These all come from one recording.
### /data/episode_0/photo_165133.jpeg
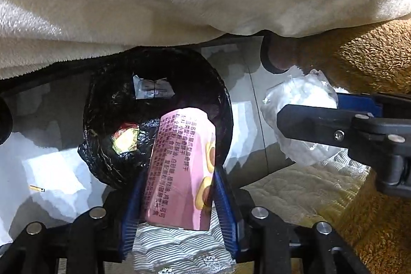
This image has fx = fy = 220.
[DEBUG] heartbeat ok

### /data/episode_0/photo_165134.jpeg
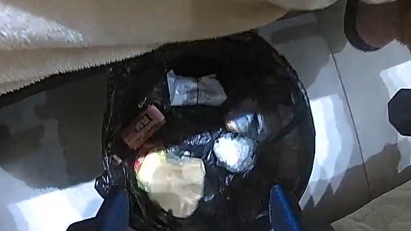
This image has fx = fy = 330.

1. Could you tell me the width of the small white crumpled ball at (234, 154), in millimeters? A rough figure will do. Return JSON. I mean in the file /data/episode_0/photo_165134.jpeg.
{"answer_mm": 60}
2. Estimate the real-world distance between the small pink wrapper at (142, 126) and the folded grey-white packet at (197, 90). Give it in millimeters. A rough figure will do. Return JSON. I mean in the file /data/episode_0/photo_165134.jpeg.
{"answer_mm": 91}
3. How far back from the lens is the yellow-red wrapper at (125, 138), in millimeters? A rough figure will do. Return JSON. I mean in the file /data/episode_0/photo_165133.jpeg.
{"answer_mm": 419}
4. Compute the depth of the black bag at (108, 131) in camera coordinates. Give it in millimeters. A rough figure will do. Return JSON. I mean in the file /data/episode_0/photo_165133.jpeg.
{"answer_mm": 408}
